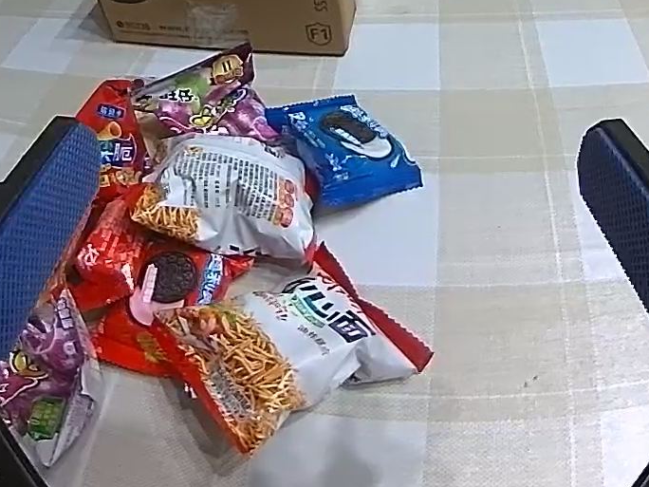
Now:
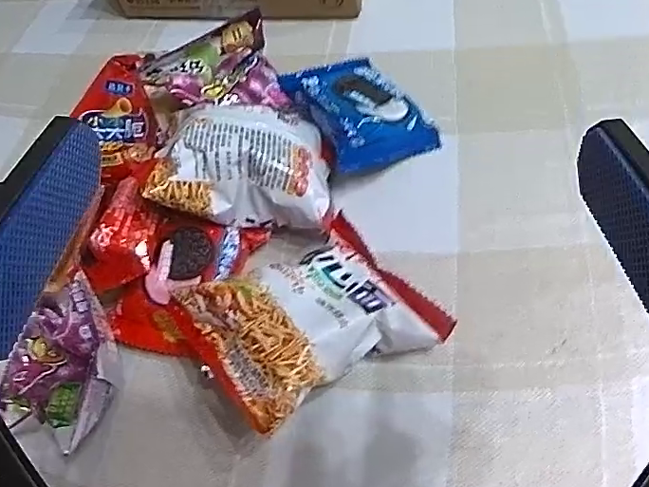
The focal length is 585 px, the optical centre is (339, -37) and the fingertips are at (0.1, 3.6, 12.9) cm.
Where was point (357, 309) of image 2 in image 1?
[338, 337]
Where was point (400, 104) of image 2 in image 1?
[384, 143]
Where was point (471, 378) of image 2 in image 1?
[446, 408]
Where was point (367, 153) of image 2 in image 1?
[351, 188]
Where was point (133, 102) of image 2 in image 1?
[123, 126]
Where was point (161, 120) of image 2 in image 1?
[150, 145]
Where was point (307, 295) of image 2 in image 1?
[290, 322]
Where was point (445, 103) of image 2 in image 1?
[428, 142]
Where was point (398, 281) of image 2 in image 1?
[377, 312]
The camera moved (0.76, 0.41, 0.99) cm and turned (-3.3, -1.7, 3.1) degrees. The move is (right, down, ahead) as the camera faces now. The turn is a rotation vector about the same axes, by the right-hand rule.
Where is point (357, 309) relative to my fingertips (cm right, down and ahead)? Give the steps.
Same point in image 1: (338, 337)
Lens distortion: too large to triangulate
Depth by eye ≈ 22.3 cm
Right of the camera ≈ 0.8 cm
Down from the camera ≈ 15.1 cm
Offset = (right, down, depth) − fingertips = (0.8, 15.1, 22.3) − (0.1, 3.6, 12.9) = (0.7, 11.5, 9.4) cm
Between the fingers? no
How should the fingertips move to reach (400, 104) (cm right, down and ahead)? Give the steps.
Same point in image 1: (384, 143)
Lens distortion: too large to triangulate
Depth by eye ≈ 34.7 cm
Right of the camera ≈ 3.7 cm
Down from the camera ≈ 8.6 cm
Offset = (right, down, depth) − fingertips = (3.7, 8.6, 34.7) − (0.1, 3.6, 12.9) = (3.6, 5.0, 21.8) cm
Between the fingers? no
